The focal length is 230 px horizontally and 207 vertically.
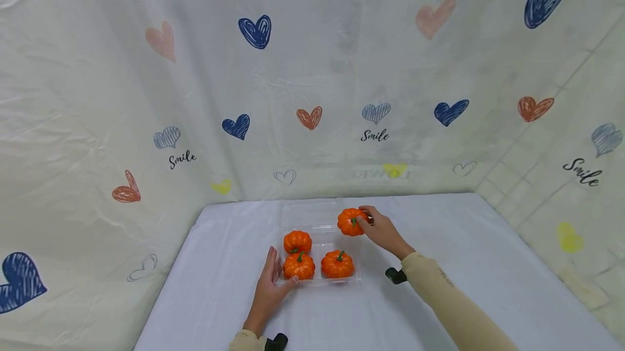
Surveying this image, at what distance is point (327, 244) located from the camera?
678mm

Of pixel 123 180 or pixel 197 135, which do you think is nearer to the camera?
pixel 123 180

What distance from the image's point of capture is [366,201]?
829 millimetres

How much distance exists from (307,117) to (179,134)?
14.09 inches

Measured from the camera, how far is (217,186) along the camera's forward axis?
79.4 cm

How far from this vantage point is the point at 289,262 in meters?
0.591

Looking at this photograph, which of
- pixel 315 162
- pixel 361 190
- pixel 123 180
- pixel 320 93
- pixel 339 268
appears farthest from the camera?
pixel 361 190

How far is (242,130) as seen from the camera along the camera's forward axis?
68.0cm

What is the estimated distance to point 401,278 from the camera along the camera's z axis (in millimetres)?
498

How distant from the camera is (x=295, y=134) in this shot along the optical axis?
28.20 inches

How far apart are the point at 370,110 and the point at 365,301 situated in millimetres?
562

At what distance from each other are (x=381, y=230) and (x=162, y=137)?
1.995ft

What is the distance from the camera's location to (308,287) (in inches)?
23.09

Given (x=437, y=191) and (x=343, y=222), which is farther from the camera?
(x=437, y=191)

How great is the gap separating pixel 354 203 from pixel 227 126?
1.654ft

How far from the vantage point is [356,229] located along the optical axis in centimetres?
57.5

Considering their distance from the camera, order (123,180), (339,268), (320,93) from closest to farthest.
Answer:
(123,180), (339,268), (320,93)

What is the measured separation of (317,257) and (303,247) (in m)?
0.062

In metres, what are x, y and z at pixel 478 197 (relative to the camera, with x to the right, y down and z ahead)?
(0.613, 0.085, 0.812)

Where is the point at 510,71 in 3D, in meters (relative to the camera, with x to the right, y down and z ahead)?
(0.514, -0.289, 0.574)

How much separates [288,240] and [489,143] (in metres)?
0.692

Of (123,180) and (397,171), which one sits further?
(397,171)

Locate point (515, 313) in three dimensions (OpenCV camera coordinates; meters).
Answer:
(0.489, 0.357, 0.534)
